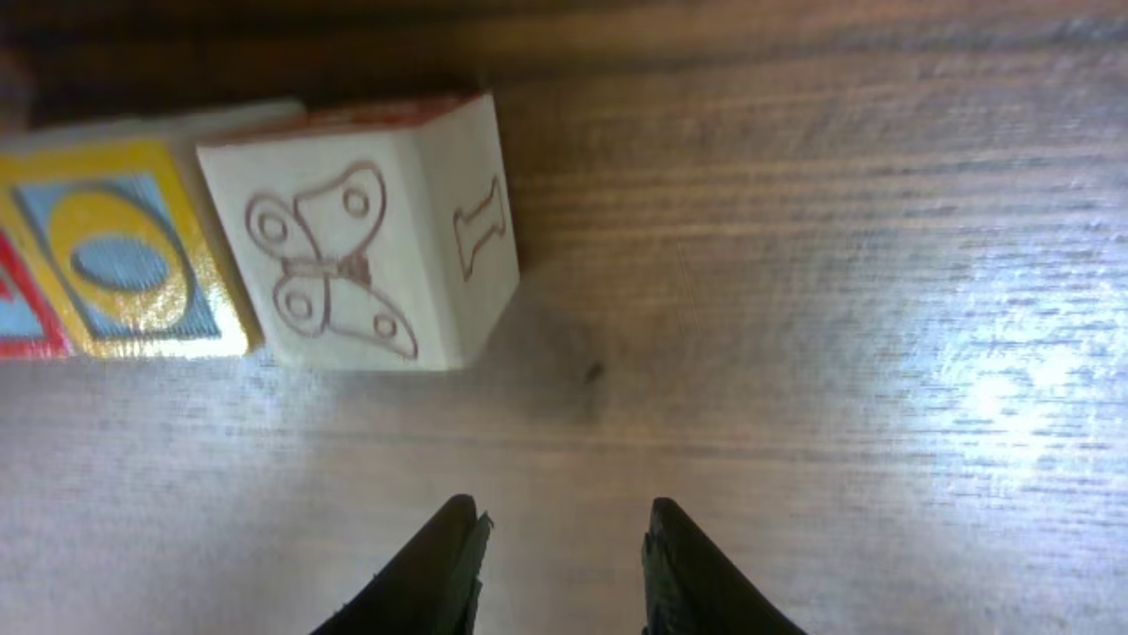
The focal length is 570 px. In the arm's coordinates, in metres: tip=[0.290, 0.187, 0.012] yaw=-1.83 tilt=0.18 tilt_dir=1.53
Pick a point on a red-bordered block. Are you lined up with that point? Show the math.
Red-bordered block: pixel (48, 344)
Where the gripper would land: (578, 440)
Offset right in the picture ≈ -0.077 m
Offset up in the picture ≈ 0.031 m
Picture right, in the arm's axes = (cos(yaw), sin(yaw)) = (cos(-1.83), sin(-1.83)) = (-0.256, -0.967)
Picture up, in the arm's axes = (-sin(yaw), cos(yaw)) = (0.967, -0.256)
Move = offset right * picture right + offset up * picture up = -0.077 * (-0.256, -0.967) + 0.031 * (0.967, -0.256) = (0.050, 0.067) m
Target = tip + move = (0.290, 0.187) + (0.050, 0.067) = (0.340, 0.254) m
Distance to move = sqrt(0.050^2 + 0.067^2) = 0.084 m
Lined up (within 0.02 m)? 0.084 >= 0.02, so no
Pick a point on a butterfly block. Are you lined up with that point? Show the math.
Butterfly block: pixel (362, 201)
Where the gripper would land: (578, 440)
Offset right in the picture ≈ -0.022 m
Offset up in the picture ≈ 0.055 m
Picture right, in the arm's axes = (cos(yaw), sin(yaw)) = (cos(-1.83), sin(-1.83)) = (-0.256, -0.967)
Picture up, in the arm's axes = (-sin(yaw), cos(yaw)) = (0.967, -0.256)
Move = offset right * picture right + offset up * picture up = -0.022 * (-0.256, -0.967) + 0.055 * (0.967, -0.256) = (0.059, 0.007) m
Target = tip + move = (0.290, 0.187) + (0.059, 0.007) = (0.349, 0.194) m
Distance to move = sqrt(0.059^2 + 0.007^2) = 0.059 m
Lined up (within 0.02 m)? 0.059 >= 0.02, so no
